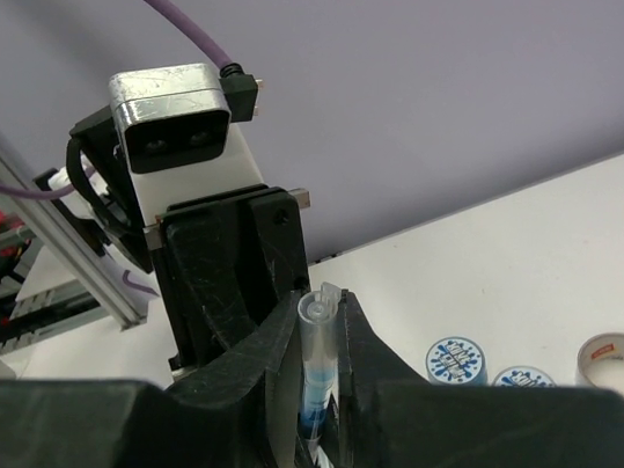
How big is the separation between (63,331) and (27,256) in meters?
0.69

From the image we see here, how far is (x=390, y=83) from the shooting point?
0.67 metres

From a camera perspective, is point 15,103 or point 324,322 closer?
point 324,322

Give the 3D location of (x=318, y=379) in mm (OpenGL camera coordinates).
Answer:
(2, -47, -145)

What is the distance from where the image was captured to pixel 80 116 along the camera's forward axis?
2.059 feet

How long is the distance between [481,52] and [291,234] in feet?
1.92

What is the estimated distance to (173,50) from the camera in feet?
1.96

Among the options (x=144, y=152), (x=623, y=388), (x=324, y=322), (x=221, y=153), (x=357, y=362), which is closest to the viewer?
(x=357, y=362)

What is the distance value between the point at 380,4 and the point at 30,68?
1.487ft

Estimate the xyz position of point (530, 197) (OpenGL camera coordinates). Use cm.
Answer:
(36.2, 6.1, -73.2)

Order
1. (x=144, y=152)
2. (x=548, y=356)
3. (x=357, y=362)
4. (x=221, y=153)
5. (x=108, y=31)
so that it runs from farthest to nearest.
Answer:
(x=108, y=31) → (x=548, y=356) → (x=221, y=153) → (x=144, y=152) → (x=357, y=362)

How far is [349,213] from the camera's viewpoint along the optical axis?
786mm

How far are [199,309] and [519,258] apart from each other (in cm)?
57.0

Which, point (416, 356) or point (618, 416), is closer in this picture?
point (618, 416)

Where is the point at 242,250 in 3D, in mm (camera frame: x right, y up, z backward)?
(-32, -8, -215)

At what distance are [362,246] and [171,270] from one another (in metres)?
0.58

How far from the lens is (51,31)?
56.8 centimetres

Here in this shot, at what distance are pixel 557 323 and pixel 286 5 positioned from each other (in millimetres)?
530

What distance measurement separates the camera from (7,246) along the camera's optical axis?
3.998ft

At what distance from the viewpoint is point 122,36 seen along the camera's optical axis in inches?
22.92

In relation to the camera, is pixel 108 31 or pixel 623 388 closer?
pixel 623 388

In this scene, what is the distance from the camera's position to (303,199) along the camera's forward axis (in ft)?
0.74

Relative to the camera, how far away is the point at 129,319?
2.630ft
